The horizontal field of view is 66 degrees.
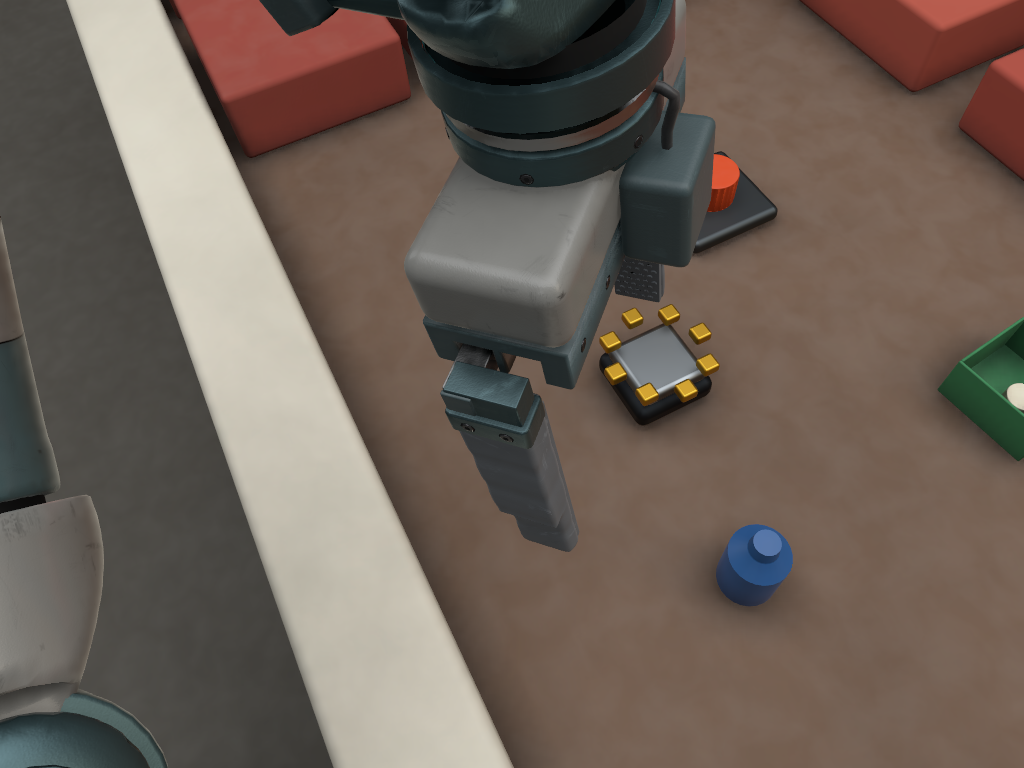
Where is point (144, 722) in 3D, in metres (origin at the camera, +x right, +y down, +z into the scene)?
(-0.666, 0.613, 1.436)

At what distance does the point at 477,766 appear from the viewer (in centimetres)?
57.7

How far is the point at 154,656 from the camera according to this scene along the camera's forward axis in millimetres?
1497

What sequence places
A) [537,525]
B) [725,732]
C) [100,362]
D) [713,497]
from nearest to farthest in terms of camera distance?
[537,525] → [725,732] → [713,497] → [100,362]

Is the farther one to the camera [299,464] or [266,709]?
[266,709]

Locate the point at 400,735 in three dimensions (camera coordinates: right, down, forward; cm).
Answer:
(-8.3, 26.2, 59.1)

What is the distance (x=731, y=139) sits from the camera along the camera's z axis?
1022 mm

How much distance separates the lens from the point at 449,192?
0.734 ft

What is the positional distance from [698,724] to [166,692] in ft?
3.80

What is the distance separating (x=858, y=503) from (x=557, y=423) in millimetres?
301

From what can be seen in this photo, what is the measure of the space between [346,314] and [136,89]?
0.42 metres

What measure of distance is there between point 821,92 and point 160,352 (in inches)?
59.53

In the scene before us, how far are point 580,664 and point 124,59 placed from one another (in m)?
0.94

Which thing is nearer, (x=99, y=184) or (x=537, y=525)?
(x=537, y=525)

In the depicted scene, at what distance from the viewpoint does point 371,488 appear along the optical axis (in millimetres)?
697

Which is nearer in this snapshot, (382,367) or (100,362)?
(382,367)

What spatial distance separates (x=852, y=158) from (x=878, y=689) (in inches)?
25.20

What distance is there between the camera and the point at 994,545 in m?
0.73

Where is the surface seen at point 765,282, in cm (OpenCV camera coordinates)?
(28.8, -11.5, 90.1)

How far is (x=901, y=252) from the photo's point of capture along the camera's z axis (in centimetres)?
91.2

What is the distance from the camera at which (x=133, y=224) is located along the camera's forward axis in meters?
2.08

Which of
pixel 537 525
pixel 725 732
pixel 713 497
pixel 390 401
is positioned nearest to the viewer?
pixel 537 525

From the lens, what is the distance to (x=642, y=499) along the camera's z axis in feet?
2.54
